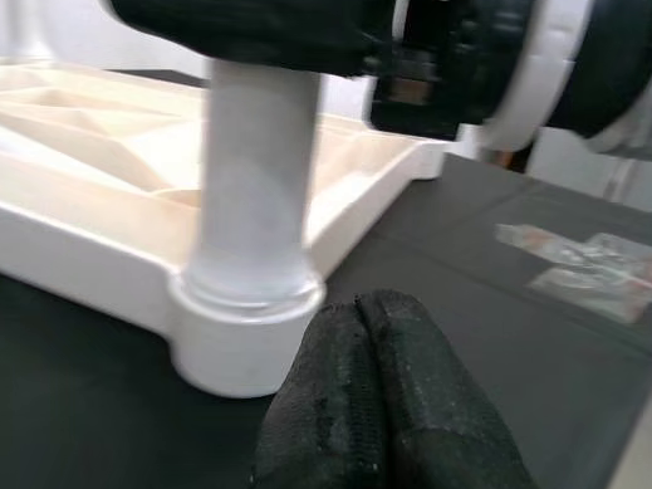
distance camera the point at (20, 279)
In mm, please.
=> 256 mm
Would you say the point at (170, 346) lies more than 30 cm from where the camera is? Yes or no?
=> no
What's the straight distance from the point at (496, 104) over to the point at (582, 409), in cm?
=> 16 cm
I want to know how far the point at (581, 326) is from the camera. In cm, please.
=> 30 cm
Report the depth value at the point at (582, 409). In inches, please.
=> 9 in
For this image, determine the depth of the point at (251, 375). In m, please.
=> 0.20 m
